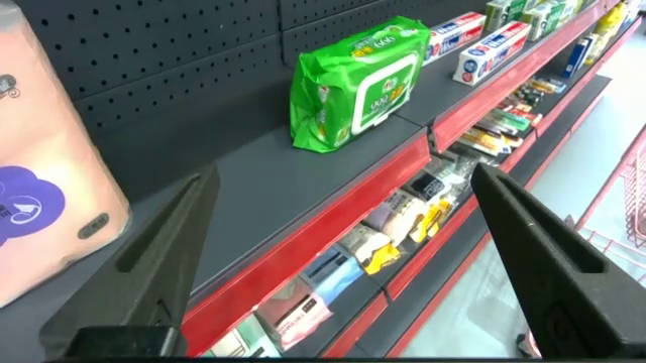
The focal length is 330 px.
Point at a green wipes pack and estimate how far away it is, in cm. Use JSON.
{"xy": [355, 76], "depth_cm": 34.6}
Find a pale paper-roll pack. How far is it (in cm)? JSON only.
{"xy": [64, 203], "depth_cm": 26.3}
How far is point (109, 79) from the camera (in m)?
0.446
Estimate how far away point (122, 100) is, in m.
0.468
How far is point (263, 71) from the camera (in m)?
0.613
